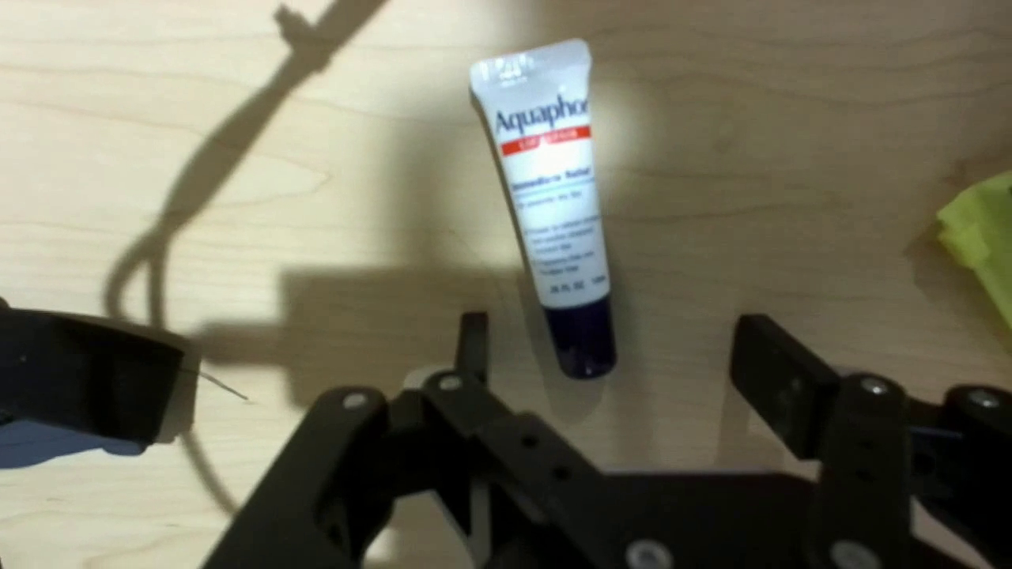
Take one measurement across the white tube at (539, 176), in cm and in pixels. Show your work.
Physical span ≈ 7.7 cm
Edges: (529, 50), (554, 349)
Span in the image = √((554 − 529)² + (349 − 50)²) = 300 px
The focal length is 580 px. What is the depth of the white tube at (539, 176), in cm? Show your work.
Depth = focal length × physical span ÷ span in the image = 580 × 7.7 ÷ 300 = 14.9 cm
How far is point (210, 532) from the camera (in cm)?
19.6
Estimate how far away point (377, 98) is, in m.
0.155
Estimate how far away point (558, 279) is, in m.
0.148
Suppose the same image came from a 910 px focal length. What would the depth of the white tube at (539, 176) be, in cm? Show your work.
Depth = focal length × physical span ÷ span in the image = 910 × 7.7 ÷ 300 = 23.4 cm
